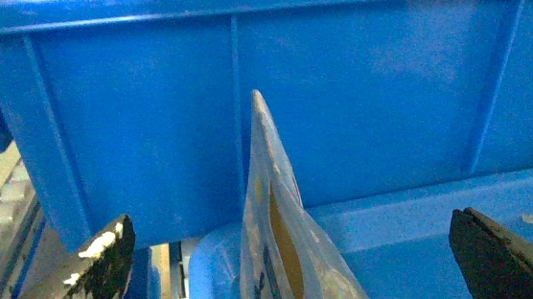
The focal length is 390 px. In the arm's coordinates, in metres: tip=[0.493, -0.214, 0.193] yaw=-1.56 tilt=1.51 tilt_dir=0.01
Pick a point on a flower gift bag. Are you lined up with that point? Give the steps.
Flower gift bag: at (286, 293)
Going straight down, the gripper lands at: (296, 231)
Error right in the picture ≈ -0.002 m
Error up in the picture ≈ 0.001 m
Picture right, in the arm's axes = (cos(yaw), sin(yaw)) = (cos(-1.56), sin(-1.56)) = (0.011, -1.000)
Picture up, in the arm's axes = (-sin(yaw), cos(yaw)) = (1.000, 0.011)
Move = error right × picture right + error up × picture up = -0.002 × (0.011, -1.000) + 0.001 × (1.000, 0.011) = (0.001, 0.002) m
New position = tip + move = (0.493, -0.214) + (0.001, 0.002) = (0.494, -0.212) m
Length of the move = √(0.001² + 0.002²) = 0.002 m
Lined up (within 0.02 m)? 0.002 < 0.02, so yes
